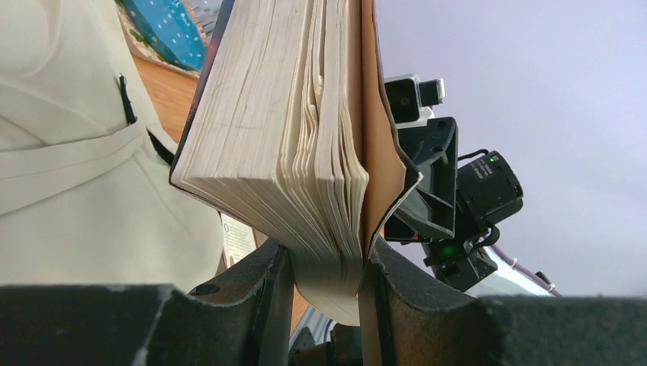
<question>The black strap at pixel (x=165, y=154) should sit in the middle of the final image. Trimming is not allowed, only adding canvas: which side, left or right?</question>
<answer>Left</answer>
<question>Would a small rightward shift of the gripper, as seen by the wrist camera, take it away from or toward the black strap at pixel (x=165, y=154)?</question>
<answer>Away from</answer>
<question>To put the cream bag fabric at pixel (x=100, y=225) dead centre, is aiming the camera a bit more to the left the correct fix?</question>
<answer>Yes</answer>
